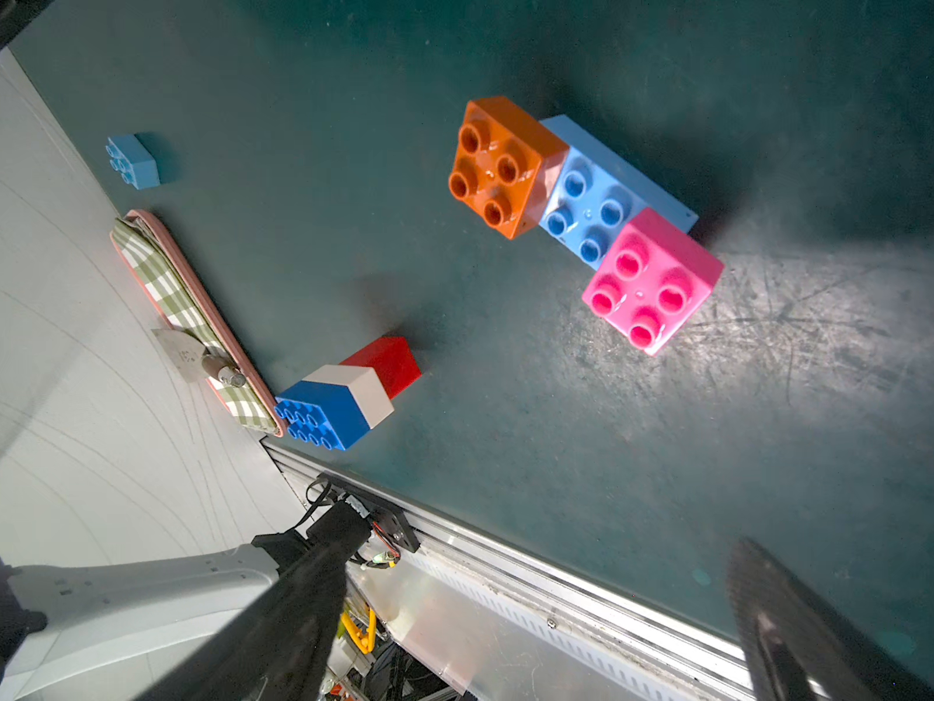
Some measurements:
**Question:** After img = np.flipud(img), which side of the red lego brick @ (387, 354) is the pink brick @ (655, 278) on, left or right?
**Answer:** Right.

**Question:** With focus locked on the orange brick @ (512, 154), does the red lego brick @ (387, 354) sit behind the focus or in front of the focus?
**Answer:** Behind the focus.

**Question:** If this were one lens of a stereo pair, which would show the smaller disparity between left and right images: the red lego brick @ (387, 354) or the light blue brick @ (601, 193)?
**Answer:** The red lego brick.

**Question:** Should a planner that only sees the left half of the picture be able to grasp the pink brick @ (655, 278)?
**Answer:** No.

**Question:** Would moving the gripper leftward in the image take it from the red lego brick @ (387, 354) toward the light blue brick @ (601, 193)?
**Answer:** No.

